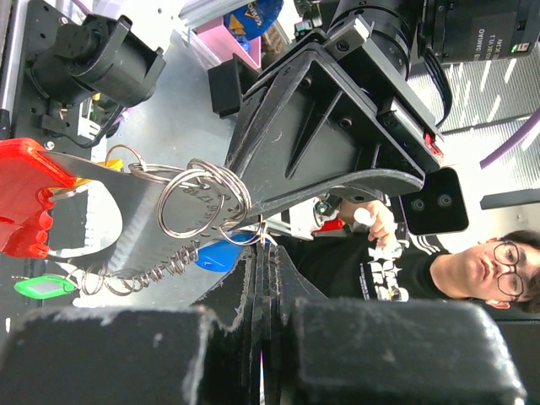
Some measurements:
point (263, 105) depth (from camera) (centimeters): 15
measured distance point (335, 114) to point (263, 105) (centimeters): 4
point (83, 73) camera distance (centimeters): 32
